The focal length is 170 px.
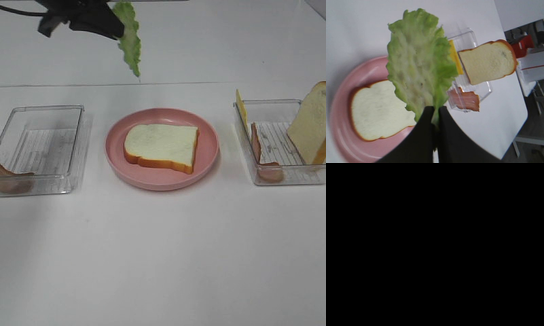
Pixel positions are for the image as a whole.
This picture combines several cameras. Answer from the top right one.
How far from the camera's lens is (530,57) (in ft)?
5.78

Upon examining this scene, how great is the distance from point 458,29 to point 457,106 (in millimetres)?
235

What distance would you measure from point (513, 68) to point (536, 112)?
2769 millimetres

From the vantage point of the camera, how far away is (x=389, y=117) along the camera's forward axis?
0.30 m

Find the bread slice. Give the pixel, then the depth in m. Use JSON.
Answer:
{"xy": [377, 113], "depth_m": 0.290}

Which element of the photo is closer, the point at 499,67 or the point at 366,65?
the point at 366,65

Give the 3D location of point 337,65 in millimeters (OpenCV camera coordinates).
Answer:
(-163, -14, 285)

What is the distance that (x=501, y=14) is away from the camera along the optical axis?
688 millimetres

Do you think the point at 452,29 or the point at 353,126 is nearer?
the point at 353,126

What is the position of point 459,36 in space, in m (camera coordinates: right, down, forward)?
(0.075, -0.113, 0.503)

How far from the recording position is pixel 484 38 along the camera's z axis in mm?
596

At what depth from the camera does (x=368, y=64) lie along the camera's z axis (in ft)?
0.97

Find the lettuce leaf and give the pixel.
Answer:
[419,65]

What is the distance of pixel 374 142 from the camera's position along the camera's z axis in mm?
299

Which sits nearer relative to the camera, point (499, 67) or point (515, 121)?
point (499, 67)

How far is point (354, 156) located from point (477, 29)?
19.73 inches

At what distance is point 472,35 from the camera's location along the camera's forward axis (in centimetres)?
47.5

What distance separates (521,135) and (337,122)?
2338 mm

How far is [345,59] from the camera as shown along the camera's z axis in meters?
0.29
